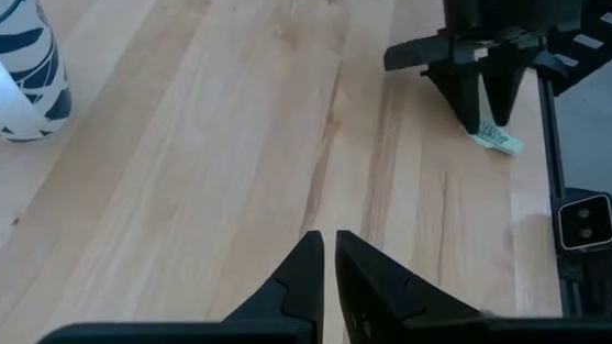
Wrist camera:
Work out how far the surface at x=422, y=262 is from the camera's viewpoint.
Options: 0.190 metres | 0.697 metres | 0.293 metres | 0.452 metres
0.293 metres
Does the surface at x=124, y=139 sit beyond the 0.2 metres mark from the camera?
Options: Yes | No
Yes
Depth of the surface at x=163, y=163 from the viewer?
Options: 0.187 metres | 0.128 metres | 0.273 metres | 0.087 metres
0.273 metres
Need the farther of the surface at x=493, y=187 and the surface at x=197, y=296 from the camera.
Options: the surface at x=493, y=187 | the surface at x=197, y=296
the surface at x=493, y=187
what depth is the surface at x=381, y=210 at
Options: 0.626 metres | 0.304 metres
0.304 metres
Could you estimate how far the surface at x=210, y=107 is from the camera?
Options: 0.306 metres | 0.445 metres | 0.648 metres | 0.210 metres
0.306 metres
